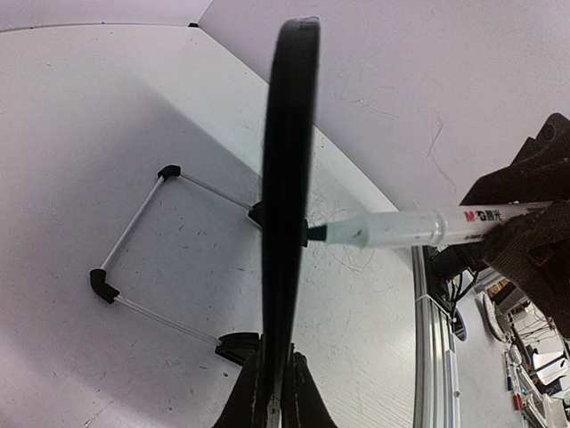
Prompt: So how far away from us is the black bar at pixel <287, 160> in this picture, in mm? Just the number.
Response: 42

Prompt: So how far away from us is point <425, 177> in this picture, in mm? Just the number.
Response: 670

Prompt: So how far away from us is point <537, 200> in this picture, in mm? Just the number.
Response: 79

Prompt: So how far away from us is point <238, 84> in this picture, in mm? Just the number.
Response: 551

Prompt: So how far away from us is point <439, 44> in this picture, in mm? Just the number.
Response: 527

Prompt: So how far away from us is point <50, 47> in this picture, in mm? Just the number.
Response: 275

